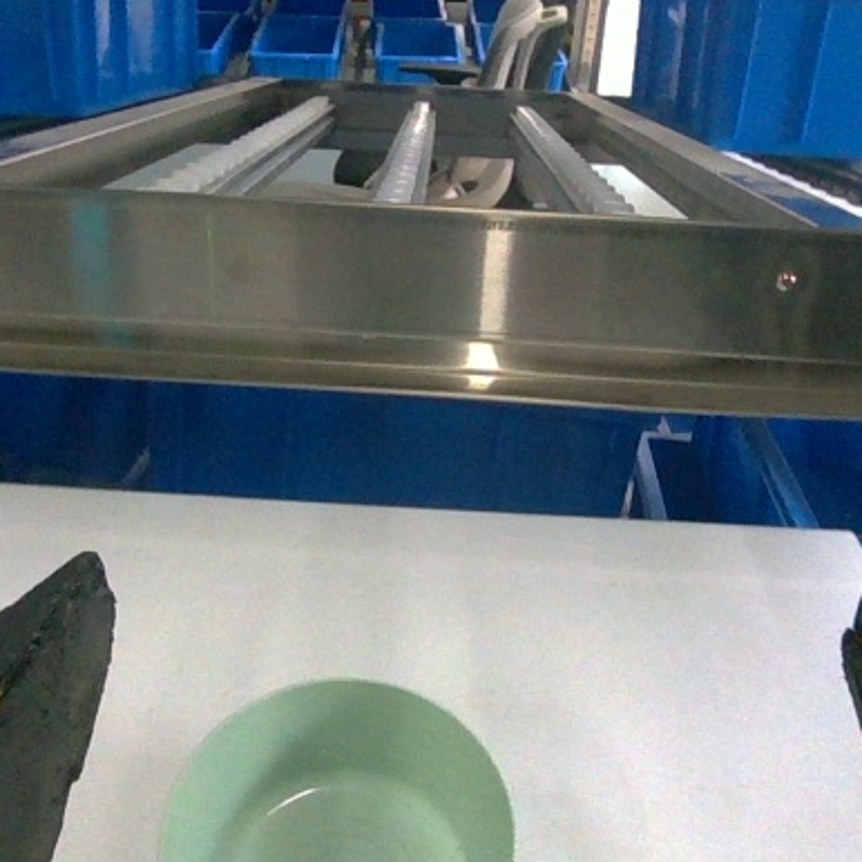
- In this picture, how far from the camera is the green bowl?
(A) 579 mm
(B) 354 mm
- B
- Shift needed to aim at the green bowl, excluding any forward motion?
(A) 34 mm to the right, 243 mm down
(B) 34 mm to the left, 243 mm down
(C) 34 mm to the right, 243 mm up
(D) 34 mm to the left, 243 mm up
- B
